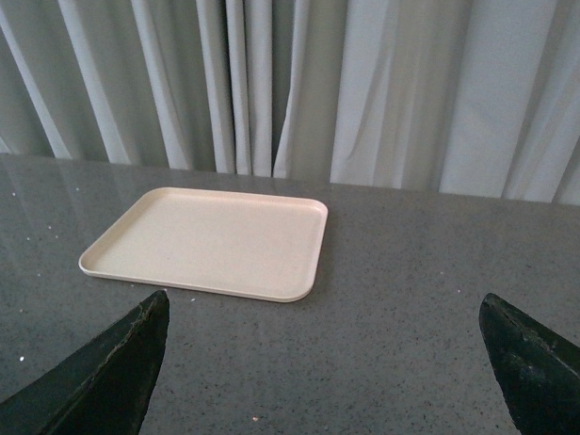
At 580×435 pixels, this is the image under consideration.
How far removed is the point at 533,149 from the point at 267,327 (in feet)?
1.54

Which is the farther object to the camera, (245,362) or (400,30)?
(400,30)

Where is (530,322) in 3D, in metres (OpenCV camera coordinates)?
(0.054, 0.024, 0.083)

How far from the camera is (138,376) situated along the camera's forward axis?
0.272 ft

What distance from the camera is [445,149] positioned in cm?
61.6

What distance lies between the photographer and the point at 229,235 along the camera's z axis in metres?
0.54

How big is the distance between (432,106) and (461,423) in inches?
17.80

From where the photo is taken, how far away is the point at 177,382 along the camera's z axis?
0.34 m

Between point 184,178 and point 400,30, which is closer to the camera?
point 400,30

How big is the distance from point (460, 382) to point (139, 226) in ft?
1.52

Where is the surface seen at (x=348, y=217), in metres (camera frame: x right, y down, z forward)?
(0.091, 0.001, 0.579)

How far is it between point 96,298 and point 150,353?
0.40 meters

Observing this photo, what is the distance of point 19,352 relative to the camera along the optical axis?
1.215ft

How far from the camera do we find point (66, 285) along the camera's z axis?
17.81 inches

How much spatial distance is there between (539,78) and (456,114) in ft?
0.37

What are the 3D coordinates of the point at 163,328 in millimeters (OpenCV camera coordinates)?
(-32, 28, 95)

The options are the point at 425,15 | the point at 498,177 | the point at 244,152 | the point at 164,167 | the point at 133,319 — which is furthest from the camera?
the point at 164,167

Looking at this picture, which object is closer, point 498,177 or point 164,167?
point 498,177

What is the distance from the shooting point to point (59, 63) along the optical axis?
690mm

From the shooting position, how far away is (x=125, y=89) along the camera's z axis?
2.249ft

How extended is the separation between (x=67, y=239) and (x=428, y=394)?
1.649 ft

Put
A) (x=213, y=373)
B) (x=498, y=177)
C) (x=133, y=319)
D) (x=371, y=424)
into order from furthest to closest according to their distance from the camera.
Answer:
(x=498, y=177), (x=213, y=373), (x=371, y=424), (x=133, y=319)

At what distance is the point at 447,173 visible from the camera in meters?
0.62
